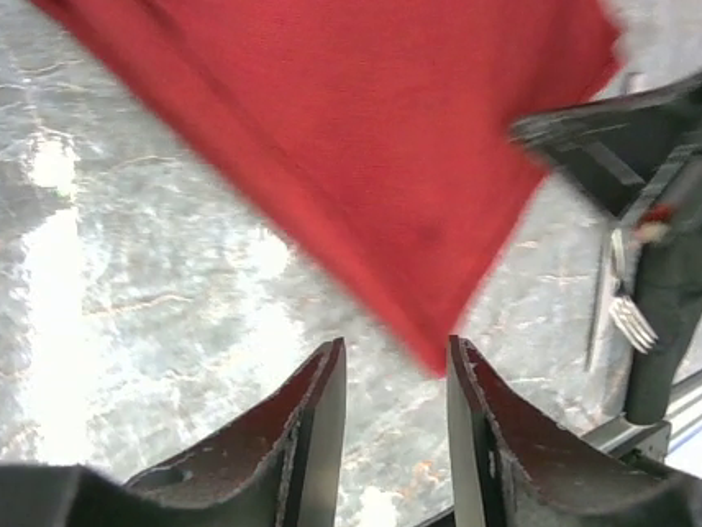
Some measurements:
TCP advance needed to reach the cloth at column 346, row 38 - 15.9 cm
the cloth left-right offset from the jaws - Left by 2.0 cm
